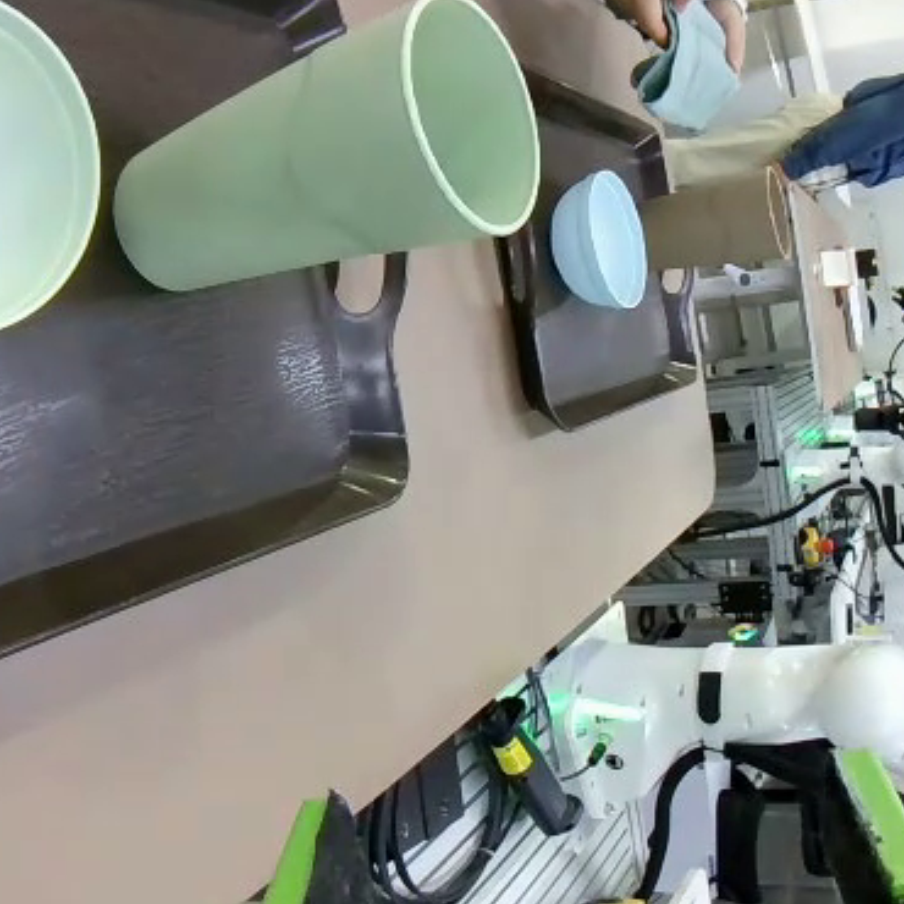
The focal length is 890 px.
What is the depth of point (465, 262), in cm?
70.2
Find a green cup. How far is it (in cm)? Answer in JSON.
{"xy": [394, 142], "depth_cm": 27.4}
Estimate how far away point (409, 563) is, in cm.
59.5
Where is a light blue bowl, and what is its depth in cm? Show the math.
Pixel: (594, 228)
Opposite edges: (584, 179), (610, 306)
Span in pixels = √((610 − 584)² + (306 − 179)²) = 130 px
Actual span ≈ 11.4 cm
Distance from the camera = focal length × actual span ÷ span in pixels = 890 × 11.4 ÷ 130 = 78.0 cm
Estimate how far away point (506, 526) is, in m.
0.745
